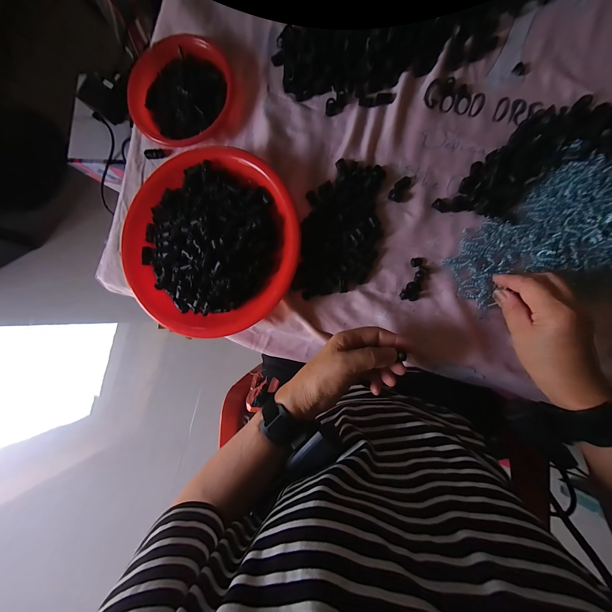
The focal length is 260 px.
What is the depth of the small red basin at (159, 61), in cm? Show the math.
Edge pixels: (180, 33), (180, 147)
True span: about 17.2 cm
Apparent span = 147 - 33 = 114 px
Depth = focal length * true span / apparent span = 260 * 17.2 / 114 = 39.2 cm
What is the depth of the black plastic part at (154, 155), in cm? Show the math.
Edge pixels: (144, 155), (165, 153)
True span: about 3.4 cm
Apparent span = sqrt((165 - 144)^2 + (155 - 153)^2) = 21 px
Depth = focal length * true span / apparent span = 260 * 3.4 / 21 = 42.1 cm
